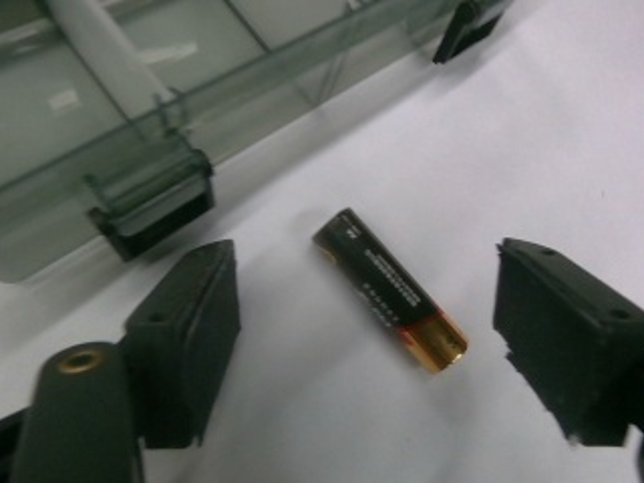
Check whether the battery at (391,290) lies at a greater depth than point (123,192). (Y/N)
Y
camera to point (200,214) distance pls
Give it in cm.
11.2 centimeters
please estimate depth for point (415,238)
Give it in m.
0.136 meters
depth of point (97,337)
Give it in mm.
107 millimeters
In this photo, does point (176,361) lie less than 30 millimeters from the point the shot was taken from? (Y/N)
N
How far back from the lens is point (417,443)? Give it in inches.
4.7 inches
